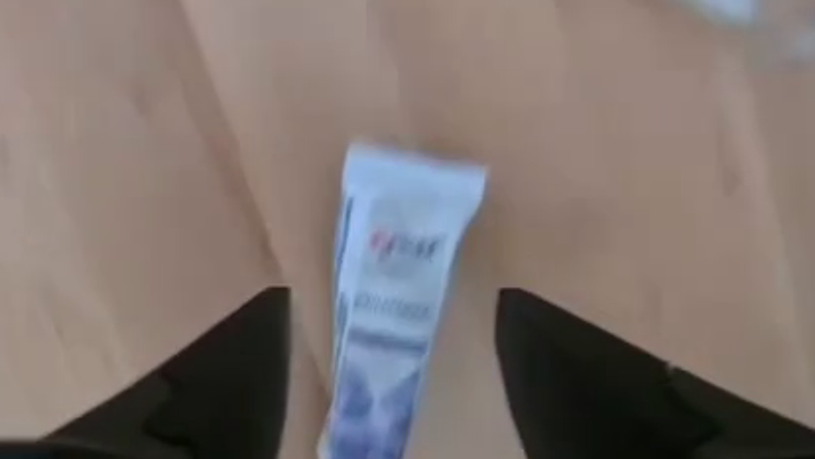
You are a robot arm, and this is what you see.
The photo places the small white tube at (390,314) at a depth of 0.16 meters.
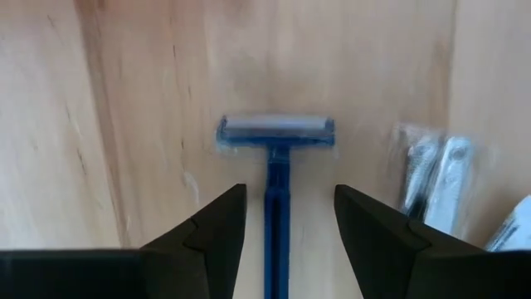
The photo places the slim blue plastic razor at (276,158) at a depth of 0.11 meters.
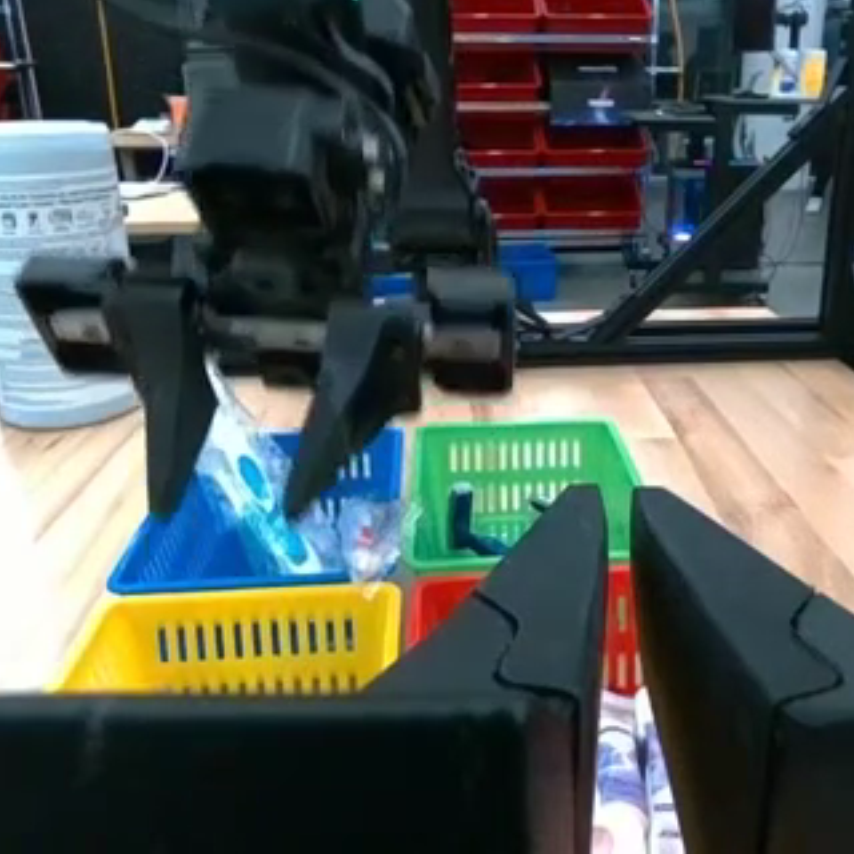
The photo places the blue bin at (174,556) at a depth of 0.38 meters.
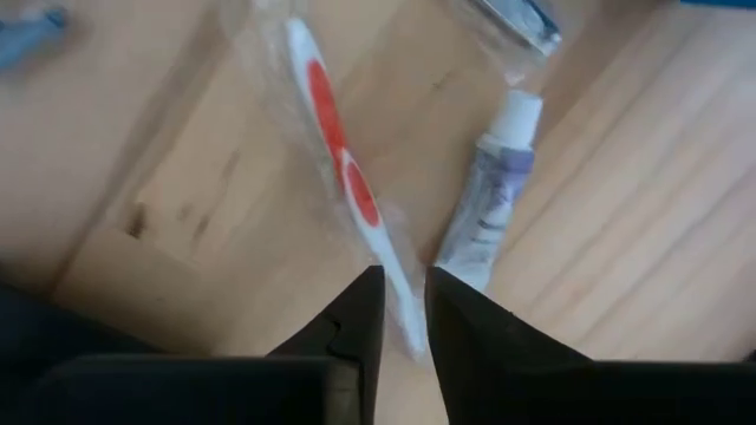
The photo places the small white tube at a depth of 0.17 meters.
